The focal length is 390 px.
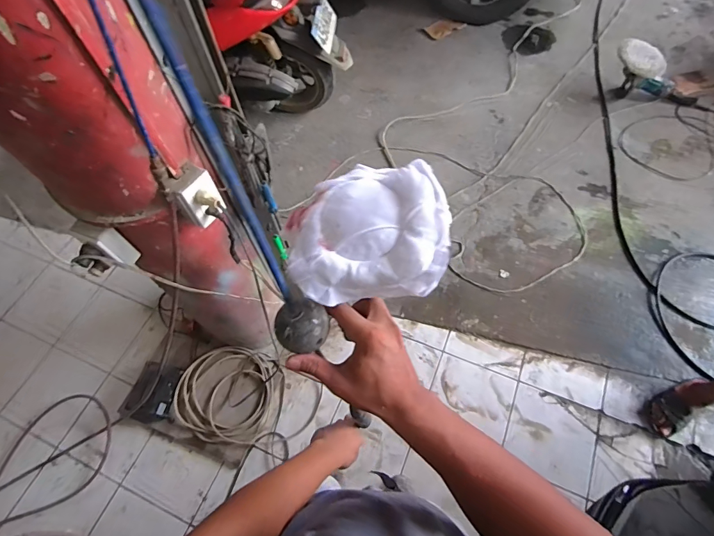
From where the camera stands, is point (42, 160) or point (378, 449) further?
point (378, 449)

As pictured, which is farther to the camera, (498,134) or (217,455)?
(498,134)

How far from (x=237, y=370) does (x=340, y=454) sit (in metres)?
1.090

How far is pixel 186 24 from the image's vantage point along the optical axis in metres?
0.638

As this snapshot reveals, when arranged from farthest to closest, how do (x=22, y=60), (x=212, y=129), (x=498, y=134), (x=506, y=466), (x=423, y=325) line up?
1. (x=498, y=134)
2. (x=423, y=325)
3. (x=212, y=129)
4. (x=22, y=60)
5. (x=506, y=466)

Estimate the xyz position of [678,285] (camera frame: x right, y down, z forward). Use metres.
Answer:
(1.445, 0.079, 1.737)

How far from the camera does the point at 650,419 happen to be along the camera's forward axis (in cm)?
146.0

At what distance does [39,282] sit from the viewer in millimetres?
1886

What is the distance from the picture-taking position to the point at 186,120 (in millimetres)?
745

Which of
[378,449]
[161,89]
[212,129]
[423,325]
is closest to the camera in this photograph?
[161,89]

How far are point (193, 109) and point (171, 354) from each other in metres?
1.225

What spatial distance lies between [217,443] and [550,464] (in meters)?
1.252

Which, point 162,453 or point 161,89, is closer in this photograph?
point 161,89

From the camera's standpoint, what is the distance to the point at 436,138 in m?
2.223

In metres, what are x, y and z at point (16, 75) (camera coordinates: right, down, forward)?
(-0.453, -0.256, 0.529)

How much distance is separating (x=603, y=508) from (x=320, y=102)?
7.489 feet

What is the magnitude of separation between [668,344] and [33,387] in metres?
2.671

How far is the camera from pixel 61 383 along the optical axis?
5.396ft

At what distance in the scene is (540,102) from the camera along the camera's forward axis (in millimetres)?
2363

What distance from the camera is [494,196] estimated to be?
201.3 centimetres

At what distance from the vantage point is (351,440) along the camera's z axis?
25.58 inches

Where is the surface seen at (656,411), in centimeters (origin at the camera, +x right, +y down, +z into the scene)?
(113.5, 54.5, 145.8)

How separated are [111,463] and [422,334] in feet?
4.306
